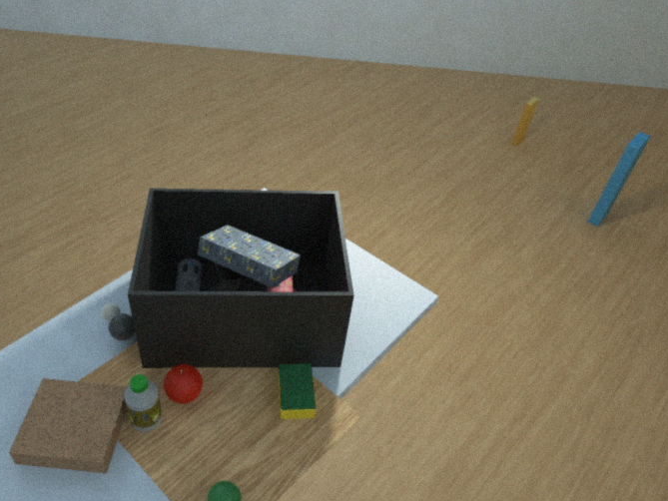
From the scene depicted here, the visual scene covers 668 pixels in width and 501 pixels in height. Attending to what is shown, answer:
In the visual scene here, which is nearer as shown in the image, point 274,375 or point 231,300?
point 231,300

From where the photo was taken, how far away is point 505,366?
2304 millimetres

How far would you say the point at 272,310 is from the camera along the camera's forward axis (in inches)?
42.96

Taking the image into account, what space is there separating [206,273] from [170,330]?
11.31 inches

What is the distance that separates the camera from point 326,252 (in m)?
1.410

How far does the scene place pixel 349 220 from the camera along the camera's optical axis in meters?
2.827

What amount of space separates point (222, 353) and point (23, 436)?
1.229 feet

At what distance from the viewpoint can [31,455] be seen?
985 millimetres

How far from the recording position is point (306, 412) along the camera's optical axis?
44.22 inches

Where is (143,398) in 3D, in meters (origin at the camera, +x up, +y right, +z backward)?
(-0.258, -0.331, -1.024)

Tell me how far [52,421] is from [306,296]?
0.499 metres

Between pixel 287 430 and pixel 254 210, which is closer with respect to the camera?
pixel 287 430

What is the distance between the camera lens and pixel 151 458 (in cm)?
104.7

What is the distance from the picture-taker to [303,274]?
140.6 cm

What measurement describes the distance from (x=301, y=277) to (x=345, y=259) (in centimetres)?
27.6

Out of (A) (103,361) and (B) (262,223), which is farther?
(B) (262,223)

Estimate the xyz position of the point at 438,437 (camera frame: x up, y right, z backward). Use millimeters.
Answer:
(-633, 353, -2057)
